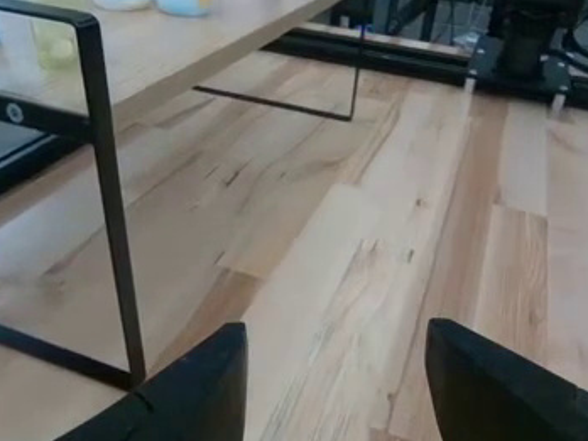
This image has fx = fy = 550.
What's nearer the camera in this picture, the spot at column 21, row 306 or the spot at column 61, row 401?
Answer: the spot at column 61, row 401
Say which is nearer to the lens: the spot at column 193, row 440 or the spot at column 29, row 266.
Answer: the spot at column 193, row 440
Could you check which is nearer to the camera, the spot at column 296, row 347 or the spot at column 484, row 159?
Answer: the spot at column 296, row 347
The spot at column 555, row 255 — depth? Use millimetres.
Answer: 407 millimeters
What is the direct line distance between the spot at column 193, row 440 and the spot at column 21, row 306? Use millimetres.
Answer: 297 millimeters
